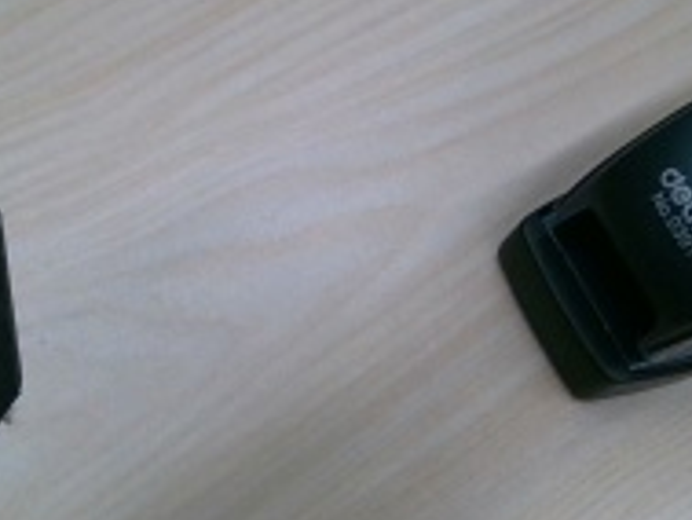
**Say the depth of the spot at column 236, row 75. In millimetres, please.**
218 mm

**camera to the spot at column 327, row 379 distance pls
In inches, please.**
7.4 in

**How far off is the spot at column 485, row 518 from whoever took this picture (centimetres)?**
17.8 cm

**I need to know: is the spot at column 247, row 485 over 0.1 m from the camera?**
Yes

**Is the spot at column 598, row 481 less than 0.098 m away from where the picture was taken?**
No

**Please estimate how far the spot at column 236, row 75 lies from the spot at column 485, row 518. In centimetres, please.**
13.1 cm

